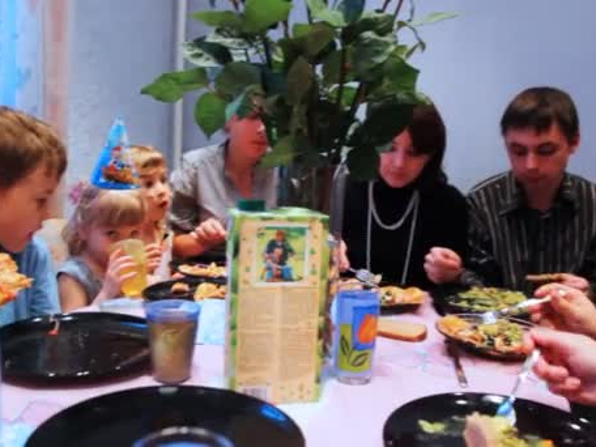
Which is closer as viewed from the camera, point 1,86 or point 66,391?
point 66,391

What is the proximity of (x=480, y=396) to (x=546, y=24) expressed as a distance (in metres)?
2.05

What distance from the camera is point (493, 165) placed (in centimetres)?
260

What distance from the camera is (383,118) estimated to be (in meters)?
0.99

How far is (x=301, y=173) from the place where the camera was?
0.97 m

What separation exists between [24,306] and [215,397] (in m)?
0.77

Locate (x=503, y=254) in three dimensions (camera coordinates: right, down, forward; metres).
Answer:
(0.73, 0.11, 2.11)

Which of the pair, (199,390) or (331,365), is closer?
(199,390)

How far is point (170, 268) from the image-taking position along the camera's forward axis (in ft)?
5.61

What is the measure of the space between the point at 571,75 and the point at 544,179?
27.9 inches

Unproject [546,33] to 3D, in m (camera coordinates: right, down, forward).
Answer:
(1.03, -0.78, 2.46)

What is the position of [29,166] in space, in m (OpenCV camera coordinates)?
(-0.59, -0.12, 1.32)

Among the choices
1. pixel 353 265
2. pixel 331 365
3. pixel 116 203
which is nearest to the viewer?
pixel 331 365

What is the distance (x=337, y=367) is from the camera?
0.97 meters

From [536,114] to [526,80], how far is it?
66 centimetres

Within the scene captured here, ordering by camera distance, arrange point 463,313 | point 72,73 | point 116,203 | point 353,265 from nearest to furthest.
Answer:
1. point 463,313
2. point 116,203
3. point 353,265
4. point 72,73

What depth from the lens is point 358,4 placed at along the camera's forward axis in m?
0.91

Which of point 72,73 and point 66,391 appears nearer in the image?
point 66,391

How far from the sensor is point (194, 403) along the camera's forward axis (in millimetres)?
821

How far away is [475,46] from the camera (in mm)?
2552

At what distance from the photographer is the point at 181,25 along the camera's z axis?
310 centimetres

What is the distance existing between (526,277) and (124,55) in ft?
6.73

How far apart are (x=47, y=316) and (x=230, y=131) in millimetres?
1304
